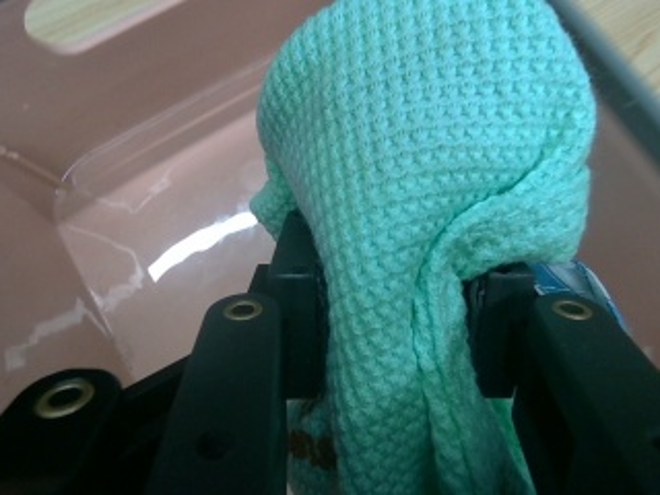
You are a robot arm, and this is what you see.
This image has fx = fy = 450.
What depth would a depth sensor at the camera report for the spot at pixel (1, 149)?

Its depth is about 17.0 centimetres.

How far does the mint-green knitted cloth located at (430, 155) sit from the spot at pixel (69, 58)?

15.0 centimetres or so.

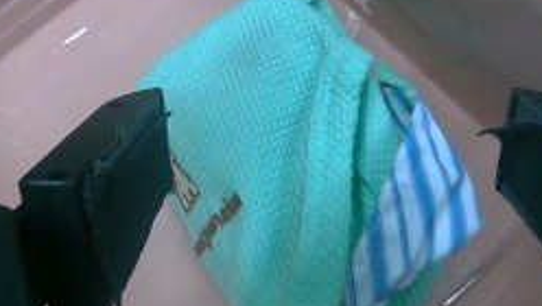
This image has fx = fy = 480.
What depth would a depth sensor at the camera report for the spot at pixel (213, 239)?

Its depth is about 16.0 centimetres.

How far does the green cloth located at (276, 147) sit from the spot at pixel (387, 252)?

4.6 centimetres or so.

